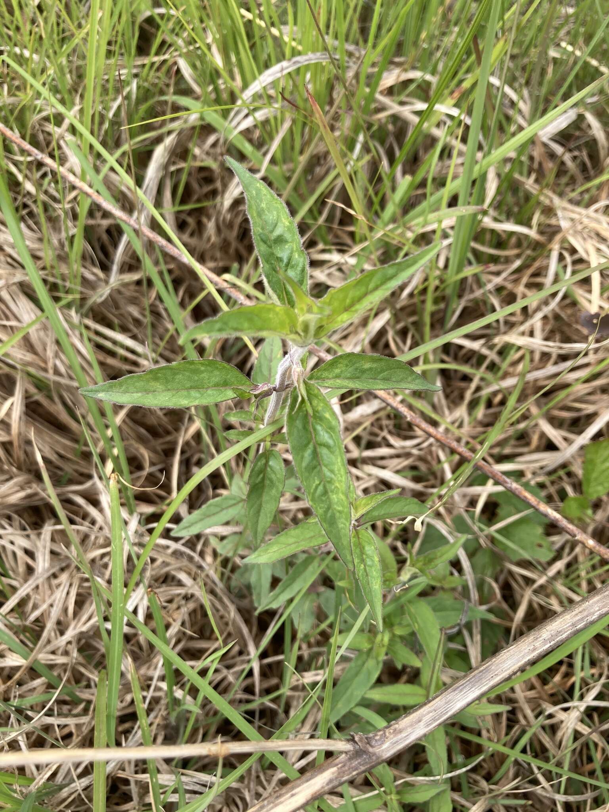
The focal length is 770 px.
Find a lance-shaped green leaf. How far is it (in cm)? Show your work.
Location: (320, 464)
Edges: (303, 382), (347, 565)
Span in pixels = sqrt((347 - 303)**2 + (565 - 382)**2) = 188 px
Physical span ~ 5.0 cm
Distance from the camera = focal length * physical span / span in pixels = 770 * 5.0 / 188 = 20.5 cm
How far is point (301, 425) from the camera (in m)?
0.209
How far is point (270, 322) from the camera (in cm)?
19.4
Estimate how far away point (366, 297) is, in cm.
20.0
